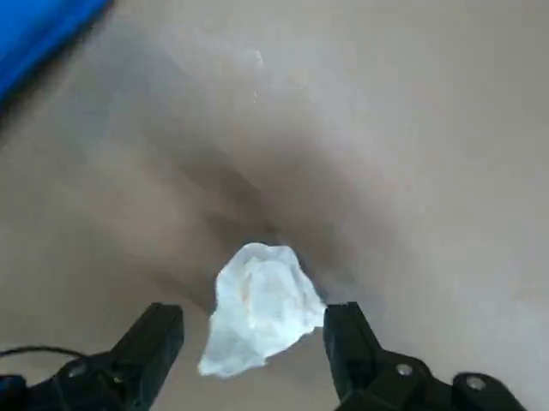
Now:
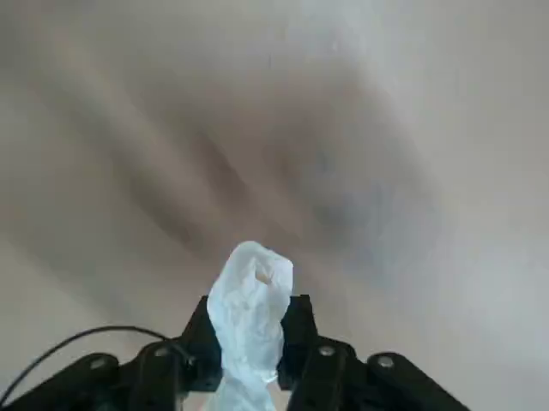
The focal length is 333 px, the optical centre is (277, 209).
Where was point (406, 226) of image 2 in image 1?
[377, 305]
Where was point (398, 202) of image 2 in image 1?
[366, 286]
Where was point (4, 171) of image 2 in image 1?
[15, 304]
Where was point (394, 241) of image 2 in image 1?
[370, 319]
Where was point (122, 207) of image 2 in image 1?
[123, 322]
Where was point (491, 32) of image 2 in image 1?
[410, 147]
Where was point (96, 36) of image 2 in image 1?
[94, 185]
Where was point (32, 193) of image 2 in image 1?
[40, 320]
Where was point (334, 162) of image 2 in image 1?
[306, 260]
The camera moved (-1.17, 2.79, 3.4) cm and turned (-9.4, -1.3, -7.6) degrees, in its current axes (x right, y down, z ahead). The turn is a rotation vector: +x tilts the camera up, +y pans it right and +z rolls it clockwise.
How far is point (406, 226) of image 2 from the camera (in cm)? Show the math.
Same point in image 1: (377, 305)
Lens distortion: small
With the camera's turn undone = (377, 305) rotated by (9.4, 1.3, 7.6) degrees = (372, 261)
Disparity in y = 261 - 226 = 35 px
Pixels from centre = 261 - 209 = 52 px
Depth = (focal length × move down - pixels from centre × move ahead) / disparity = (333 × 2.79 - 52 × 3.4) / 35 = (929.07 - 176.8) / 35 = 752.27 / 35 = 21.5 cm
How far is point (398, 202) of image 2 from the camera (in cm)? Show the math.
Same point in image 1: (366, 286)
Lens distortion: small
With the camera's turn undone = (366, 286) rotated by (9.4, 1.3, 7.6) degrees = (364, 242)
Disparity in y = 242 - 202 = 40 px
Pixels from centre = 242 - 209 = 33 px
Depth = (focal length × move down - pixels from centre × move ahead) / disparity = (333 × 2.79 - 33 × 3.4) / 40 = (929.07 - 112.2) / 40 = 816.87 / 40 = 20.4 cm
